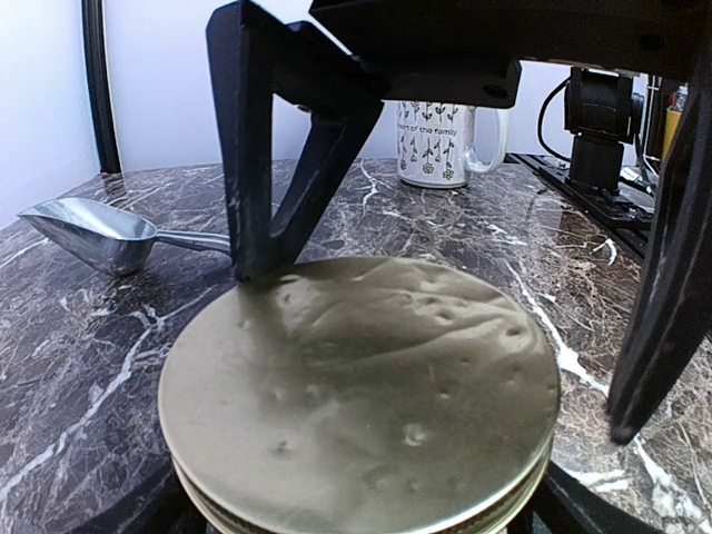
The horizontal and vertical correction to target the round gold metal lid seen at (362, 395) is 0.000m right and 0.039m up.
Laterally, the metal scoop seen at (109, 238) lies away from the gripper tips by 0.155m left.
The separation between the fingertips and the flower-print mug seen at (436, 132) measures 0.341m.
The axial distance from the jaws to the metal scoop seen at (109, 238) is 0.138m.
